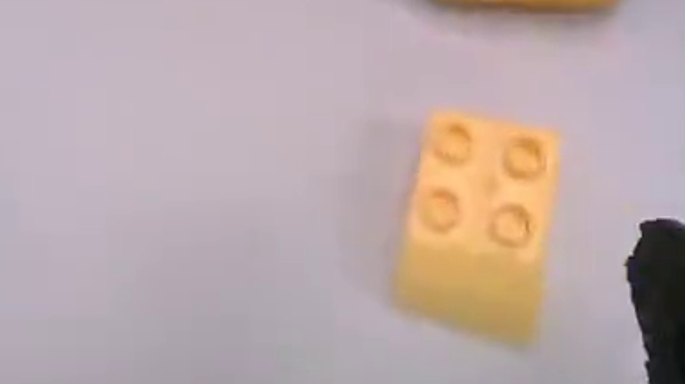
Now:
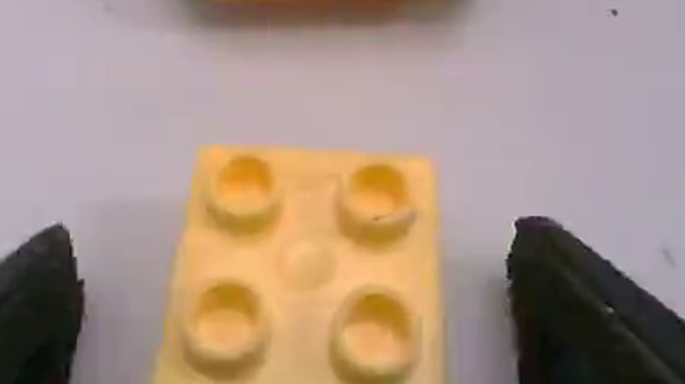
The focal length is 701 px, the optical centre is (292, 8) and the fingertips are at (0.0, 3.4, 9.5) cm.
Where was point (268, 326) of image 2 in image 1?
[462, 211]
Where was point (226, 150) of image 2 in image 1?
[445, 119]
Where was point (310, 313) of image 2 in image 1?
[483, 209]
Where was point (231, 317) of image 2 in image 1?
[445, 204]
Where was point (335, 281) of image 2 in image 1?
[497, 195]
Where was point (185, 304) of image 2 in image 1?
[422, 195]
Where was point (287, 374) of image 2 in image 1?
[469, 233]
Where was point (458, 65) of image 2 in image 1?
[600, 52]
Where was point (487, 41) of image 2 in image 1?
[624, 35]
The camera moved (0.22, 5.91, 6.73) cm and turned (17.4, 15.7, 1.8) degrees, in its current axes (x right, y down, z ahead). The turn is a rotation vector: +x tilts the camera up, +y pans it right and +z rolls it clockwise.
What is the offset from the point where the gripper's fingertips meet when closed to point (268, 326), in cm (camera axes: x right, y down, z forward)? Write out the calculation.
Match in image 1: (462, 211)
Lens distortion: small
With the camera's turn undone = (462, 211) rotated by (-17.4, -15.7, -1.8) degrees = (286, 459)
Disparity in y = 459 - 326 = 133 px
Pixels from centre = 459 - 8 = 451 px
Depth = (focal length * move down - pixels from centre * move ahead) / disparity = (701 * 5.91 - 451 * 6.73) / 133 = (4142.91 - 3035.23) / 133 = 1107.68 / 133 = 8.3 cm
Right of the camera = (x - centre x) * depth / focal length = (268 - 292) * 8.3 / 701 = -0.3 cm
Down from the camera = (y - centre y) * depth / focal length = (326 - 8) * 8.3 / 701 = 3.8 cm
Offset = (right, down, depth) - fingertips = (-0.3, 3.8, 8.3) - (0.0, 3.4, 9.5) = (-0.3, 0.4, -1.2) cm
Between the fingers? yes
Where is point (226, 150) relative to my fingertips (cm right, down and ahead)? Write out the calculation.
Match in image 1: (445, 119)
Lens distortion: small
With the camera's turn undone = (445, 119) rotated by (-17.4, -15.7, -1.8) degrees = (262, 349)
Disparity in y = 349 - 150 = 199 px
Pixels from centre = 349 - 8 = 341 px
Depth = (focal length * move down - pixels from centre * move ahead) / disparity = (701 * 5.91 - 341 * 6.73) / 199 = (4142.91 - 2294.93) / 199 = 1847.98 / 199 = 9.3 cm
Right of the camera = (x - centre x) * depth / focal length = (226 - 292) * 9.3 / 701 = -0.9 cm
Down from the camera = (y - centre y) * depth / focal length = (150 - 8) * 9.3 / 701 = 1.9 cm
Offset = (right, down, depth) - fingertips = (-0.9, 1.9, 9.3) - (0.0, 3.4, 9.5) = (-0.9, -1.5, -0.2) cm
Between the fingers? maybe
